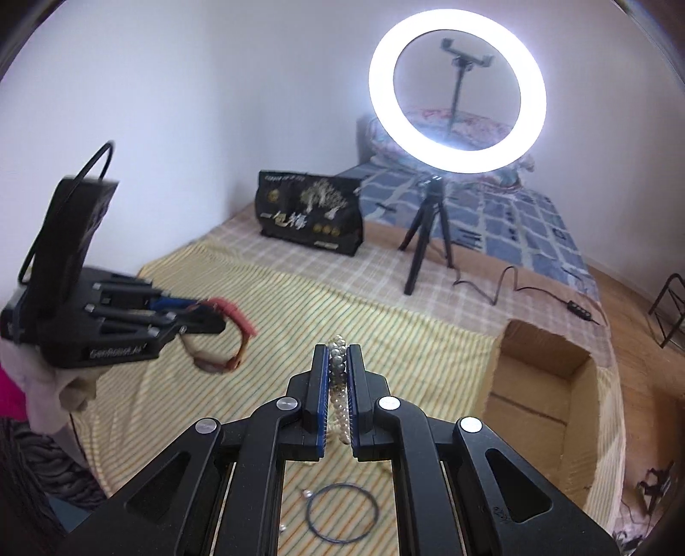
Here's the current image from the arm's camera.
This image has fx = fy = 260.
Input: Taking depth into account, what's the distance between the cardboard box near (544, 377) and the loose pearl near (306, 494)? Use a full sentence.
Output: The loose pearl near (306, 494) lies at a distance from the cardboard box near (544, 377) of about 34.8 cm.
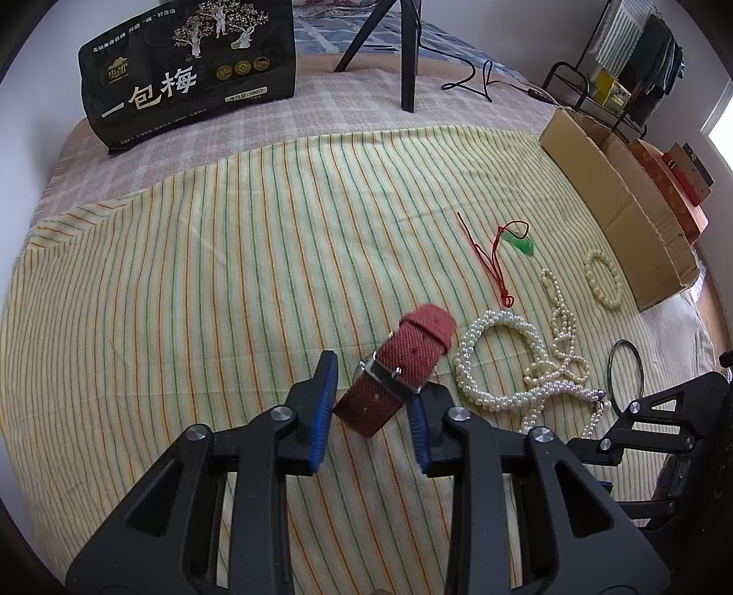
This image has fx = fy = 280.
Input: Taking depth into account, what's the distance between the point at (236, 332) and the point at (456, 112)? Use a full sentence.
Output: The point at (456, 112) lies at a distance from the point at (236, 332) of about 32.5 cm.
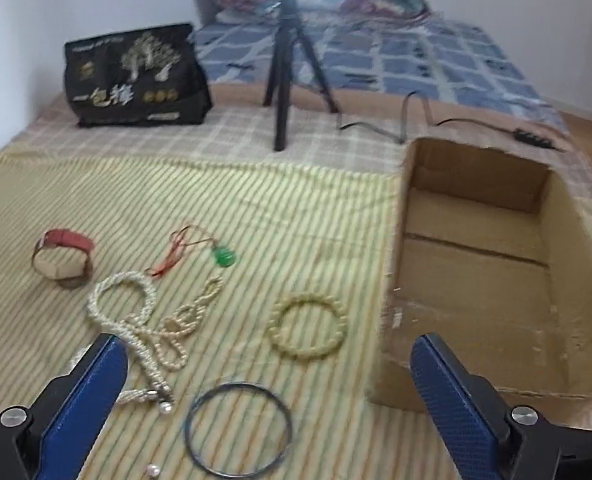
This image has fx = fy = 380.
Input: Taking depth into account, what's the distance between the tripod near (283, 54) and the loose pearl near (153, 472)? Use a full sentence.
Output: The loose pearl near (153, 472) lies at a distance from the tripod near (283, 54) of about 45.7 cm.
